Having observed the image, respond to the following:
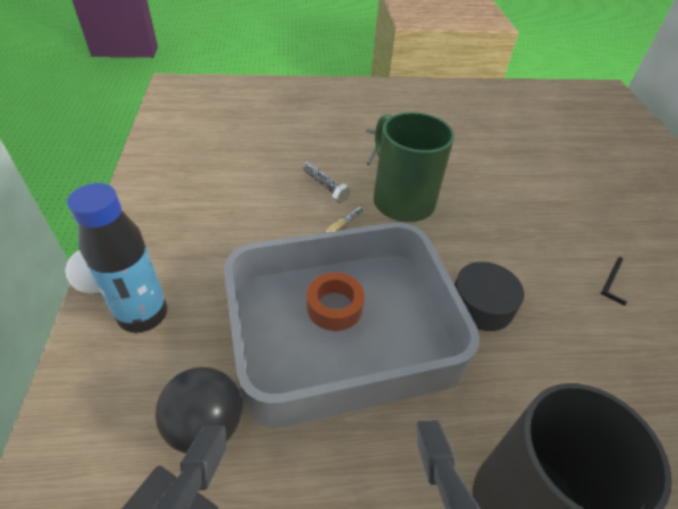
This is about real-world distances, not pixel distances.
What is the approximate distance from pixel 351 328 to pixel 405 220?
15.0 centimetres

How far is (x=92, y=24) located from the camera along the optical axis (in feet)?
7.259

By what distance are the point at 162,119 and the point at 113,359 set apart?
1.145ft

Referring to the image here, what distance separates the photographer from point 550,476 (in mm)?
326

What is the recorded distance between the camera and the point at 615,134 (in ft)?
2.090

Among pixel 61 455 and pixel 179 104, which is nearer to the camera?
pixel 61 455

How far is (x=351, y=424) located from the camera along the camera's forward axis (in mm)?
347

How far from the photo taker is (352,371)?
1.224ft

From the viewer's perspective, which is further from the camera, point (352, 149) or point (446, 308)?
point (352, 149)

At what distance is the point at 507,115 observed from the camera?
655 mm

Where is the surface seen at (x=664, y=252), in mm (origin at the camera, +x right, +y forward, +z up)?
(338, 487, 2)

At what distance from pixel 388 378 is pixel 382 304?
10.0 centimetres

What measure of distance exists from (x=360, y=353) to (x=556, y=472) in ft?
0.532

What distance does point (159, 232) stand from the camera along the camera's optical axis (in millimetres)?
469

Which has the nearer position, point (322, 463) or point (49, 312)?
point (322, 463)

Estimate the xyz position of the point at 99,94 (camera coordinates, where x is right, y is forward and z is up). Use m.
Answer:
(-1.067, 2.095, 0.712)

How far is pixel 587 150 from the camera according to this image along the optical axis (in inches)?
23.92

